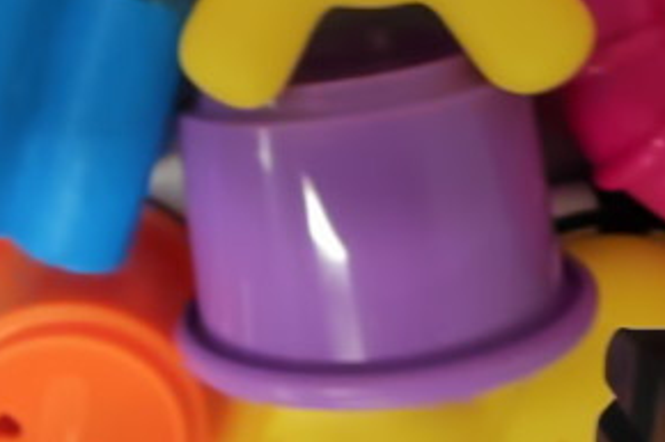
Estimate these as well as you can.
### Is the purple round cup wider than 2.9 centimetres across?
Yes.

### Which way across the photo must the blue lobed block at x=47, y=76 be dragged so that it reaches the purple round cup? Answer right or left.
right

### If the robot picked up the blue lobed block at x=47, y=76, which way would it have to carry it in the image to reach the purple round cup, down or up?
down

